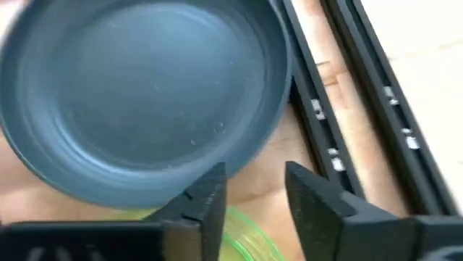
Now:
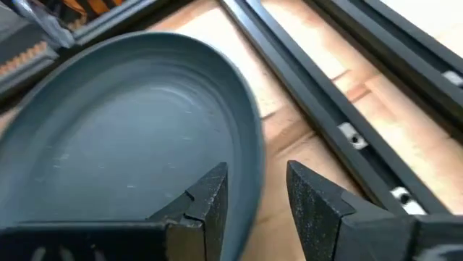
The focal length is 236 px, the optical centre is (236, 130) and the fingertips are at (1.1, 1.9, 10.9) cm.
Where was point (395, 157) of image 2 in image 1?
[338, 132]
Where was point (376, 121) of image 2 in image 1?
[335, 104]
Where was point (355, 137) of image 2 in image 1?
[319, 110]
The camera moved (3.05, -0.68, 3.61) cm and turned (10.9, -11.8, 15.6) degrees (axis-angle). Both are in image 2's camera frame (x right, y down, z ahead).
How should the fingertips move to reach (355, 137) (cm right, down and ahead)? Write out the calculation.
Match in image 1: (319, 110)
Lens distortion: small
With the camera's turn undone = (319, 110) rotated by (-10.9, 11.8, -15.6) degrees = (374, 124)
Disparity in x = 374 - 355 = 19 px
Pixels from centre = 374 - 236 = 138 px
Depth = (focal length * move right - pixels from centre * move ahead) / disparity = (236 * 3.05 - 138 * 3.61) / 19 = (719.8 - 498.18) / 19 = 221.62 / 19 = 11.7 cm
Right of the camera = (x - centre x) * depth / focal length = (355 - 236) * 11.7 / 236 = 5.9 cm
Down from the camera = (y - centre y) * depth / focal length = (137 - 130) * 11.7 / 236 = 0.3 cm
From the fingertips = (right, down, depth) - fingertips = (5.9, 0.3, 11.7) - (1.1, 1.9, 10.9) = (4.8, -1.6, 0.8) cm
Would the fingertips close on that exact spot? maybe
